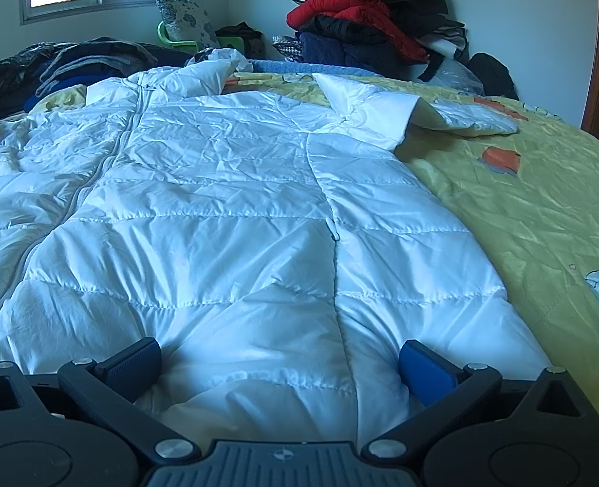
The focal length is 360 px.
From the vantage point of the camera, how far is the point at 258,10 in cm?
238.4

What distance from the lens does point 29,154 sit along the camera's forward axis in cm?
31.3

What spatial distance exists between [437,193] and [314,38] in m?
1.535

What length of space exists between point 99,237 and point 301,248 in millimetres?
111

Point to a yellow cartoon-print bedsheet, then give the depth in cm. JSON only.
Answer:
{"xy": [555, 224], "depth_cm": 25.6}

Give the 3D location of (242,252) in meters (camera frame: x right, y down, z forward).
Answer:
(-0.028, 0.004, 0.179)

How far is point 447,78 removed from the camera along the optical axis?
1.548m

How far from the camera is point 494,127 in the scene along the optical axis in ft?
1.493

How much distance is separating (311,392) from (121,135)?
368 millimetres

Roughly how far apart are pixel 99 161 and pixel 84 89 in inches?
17.06

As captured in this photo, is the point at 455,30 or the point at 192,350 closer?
the point at 192,350

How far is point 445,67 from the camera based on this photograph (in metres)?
1.568

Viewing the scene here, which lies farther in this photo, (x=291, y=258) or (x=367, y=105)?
(x=367, y=105)

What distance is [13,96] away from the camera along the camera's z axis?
699 millimetres

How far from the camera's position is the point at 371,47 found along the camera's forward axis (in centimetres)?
144.3

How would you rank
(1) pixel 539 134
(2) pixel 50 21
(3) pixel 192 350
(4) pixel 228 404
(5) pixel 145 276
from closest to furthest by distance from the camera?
(4) pixel 228 404 < (3) pixel 192 350 < (5) pixel 145 276 < (1) pixel 539 134 < (2) pixel 50 21

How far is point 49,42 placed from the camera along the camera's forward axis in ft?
4.937

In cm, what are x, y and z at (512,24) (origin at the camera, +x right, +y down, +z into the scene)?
(122.6, -125.9, 151.8)
